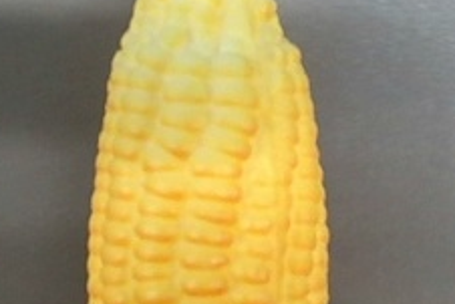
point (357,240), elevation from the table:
0.0 cm
